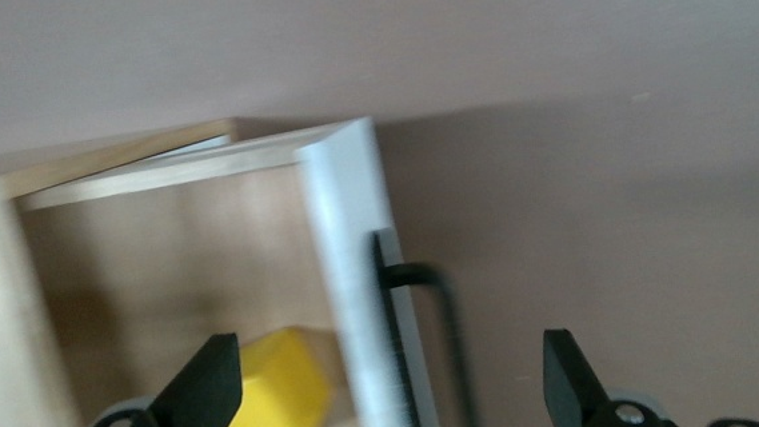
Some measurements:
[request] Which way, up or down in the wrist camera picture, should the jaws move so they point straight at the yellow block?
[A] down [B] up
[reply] A
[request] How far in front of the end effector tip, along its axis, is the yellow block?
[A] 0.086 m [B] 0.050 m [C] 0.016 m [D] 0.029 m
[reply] A
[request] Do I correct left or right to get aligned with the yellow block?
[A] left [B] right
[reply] A
